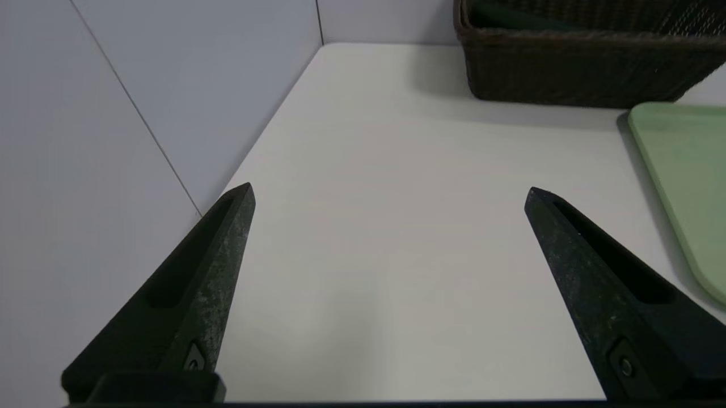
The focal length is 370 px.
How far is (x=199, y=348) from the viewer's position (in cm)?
7.8

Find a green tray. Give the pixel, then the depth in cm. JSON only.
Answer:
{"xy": [687, 165], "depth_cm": 35.7}

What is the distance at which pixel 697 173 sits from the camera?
349 mm

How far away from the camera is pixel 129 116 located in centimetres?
27.1

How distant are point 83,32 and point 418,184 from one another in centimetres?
28.9

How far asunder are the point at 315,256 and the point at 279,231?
48 mm

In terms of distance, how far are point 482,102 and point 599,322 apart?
42.7 centimetres

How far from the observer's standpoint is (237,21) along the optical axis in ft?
1.27

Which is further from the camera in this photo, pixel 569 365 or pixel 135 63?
pixel 135 63

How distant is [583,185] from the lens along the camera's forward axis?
35.5 centimetres

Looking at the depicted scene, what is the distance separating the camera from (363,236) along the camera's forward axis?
33.5 centimetres

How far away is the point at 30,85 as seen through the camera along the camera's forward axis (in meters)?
0.20

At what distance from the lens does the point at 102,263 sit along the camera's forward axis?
0.859 ft

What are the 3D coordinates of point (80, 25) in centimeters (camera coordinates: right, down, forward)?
(-17.7, -11.4, 22.7)

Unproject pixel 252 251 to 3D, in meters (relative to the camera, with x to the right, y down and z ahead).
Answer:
(-0.100, 0.041, 0.333)

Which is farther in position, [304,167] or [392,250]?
[304,167]

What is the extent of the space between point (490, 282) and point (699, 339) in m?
0.23

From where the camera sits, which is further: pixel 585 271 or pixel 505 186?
pixel 505 186
